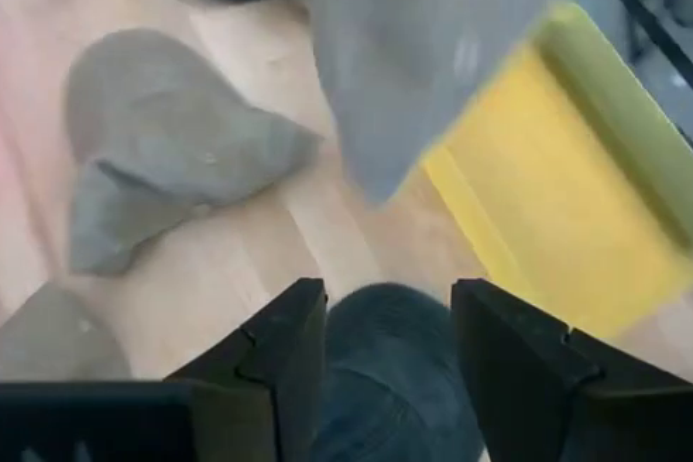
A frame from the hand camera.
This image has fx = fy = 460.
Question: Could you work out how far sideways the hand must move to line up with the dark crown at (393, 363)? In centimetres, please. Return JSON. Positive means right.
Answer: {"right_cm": 2.4}

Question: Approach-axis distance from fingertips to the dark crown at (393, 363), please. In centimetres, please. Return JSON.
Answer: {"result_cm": 17.3}

